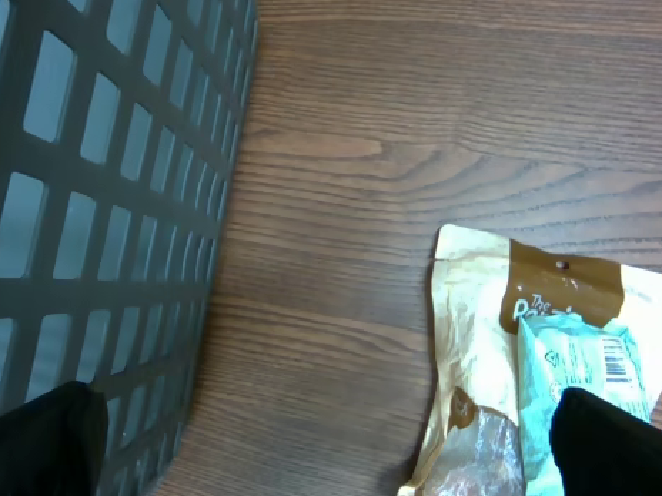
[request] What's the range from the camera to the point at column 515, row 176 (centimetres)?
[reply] The depth is 30.5cm.
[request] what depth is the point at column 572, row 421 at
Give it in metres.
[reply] 0.090m, roughly.
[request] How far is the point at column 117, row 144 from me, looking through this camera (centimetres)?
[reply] 14.7cm, roughly.
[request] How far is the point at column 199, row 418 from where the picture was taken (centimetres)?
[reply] Maybe 31.7cm.
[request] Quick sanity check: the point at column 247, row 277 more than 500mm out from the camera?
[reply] no
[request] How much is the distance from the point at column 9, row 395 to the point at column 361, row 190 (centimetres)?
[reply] Looks like 23.8cm.
